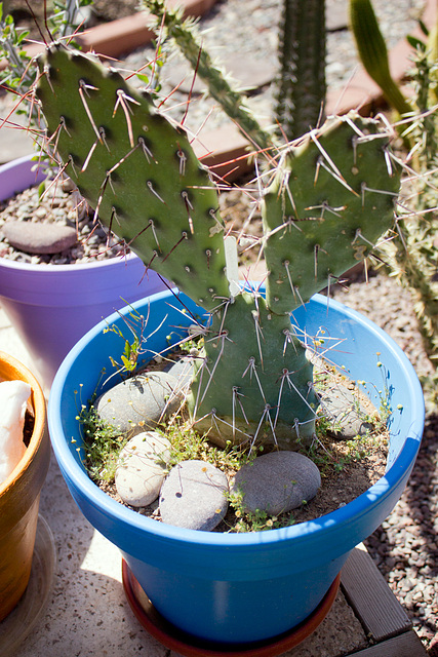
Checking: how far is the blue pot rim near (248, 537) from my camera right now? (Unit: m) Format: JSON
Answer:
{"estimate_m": 0.577}
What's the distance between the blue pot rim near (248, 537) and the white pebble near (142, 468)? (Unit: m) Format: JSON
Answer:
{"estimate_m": 0.127}
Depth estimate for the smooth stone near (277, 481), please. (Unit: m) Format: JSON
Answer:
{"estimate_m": 0.651}
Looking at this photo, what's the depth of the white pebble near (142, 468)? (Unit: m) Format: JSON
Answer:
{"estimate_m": 0.675}
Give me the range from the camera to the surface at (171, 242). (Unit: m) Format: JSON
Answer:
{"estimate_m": 0.611}
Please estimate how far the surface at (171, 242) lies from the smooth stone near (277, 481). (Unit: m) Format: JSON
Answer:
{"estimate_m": 0.186}
